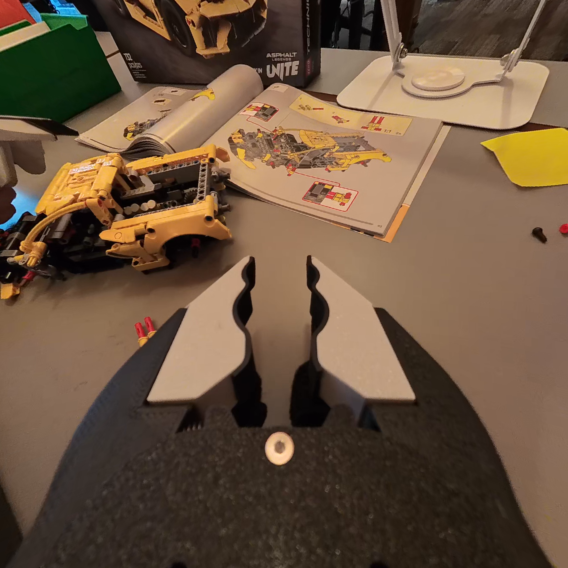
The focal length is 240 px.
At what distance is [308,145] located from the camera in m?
0.29

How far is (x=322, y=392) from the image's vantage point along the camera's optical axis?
7.3 centimetres

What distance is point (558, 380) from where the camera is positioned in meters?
0.14

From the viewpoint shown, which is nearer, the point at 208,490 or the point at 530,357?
the point at 208,490

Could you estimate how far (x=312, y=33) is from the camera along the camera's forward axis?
1.123ft

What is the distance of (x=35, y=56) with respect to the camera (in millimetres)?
379

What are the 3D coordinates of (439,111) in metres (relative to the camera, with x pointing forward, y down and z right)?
(0.288, -0.209, 0.188)

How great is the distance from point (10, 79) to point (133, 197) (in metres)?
0.41

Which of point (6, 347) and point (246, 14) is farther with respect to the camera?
point (246, 14)

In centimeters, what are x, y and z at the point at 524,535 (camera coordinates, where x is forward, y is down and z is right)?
(4.2, 4.4, 4.2)

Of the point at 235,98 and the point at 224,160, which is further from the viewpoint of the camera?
the point at 235,98

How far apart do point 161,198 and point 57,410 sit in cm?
18.5

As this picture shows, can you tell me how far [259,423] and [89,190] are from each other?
8.54 inches

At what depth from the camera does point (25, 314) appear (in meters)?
0.22

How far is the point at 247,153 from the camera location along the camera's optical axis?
279mm

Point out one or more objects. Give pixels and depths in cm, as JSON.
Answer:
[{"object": "booklet", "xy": [307, 159], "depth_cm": 27.8}, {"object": "yellow paper scrap", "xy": [535, 156], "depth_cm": 22.8}, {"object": "model", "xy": [129, 209], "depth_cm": 21.7}]

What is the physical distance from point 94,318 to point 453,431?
255 millimetres

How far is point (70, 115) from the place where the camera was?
448 mm
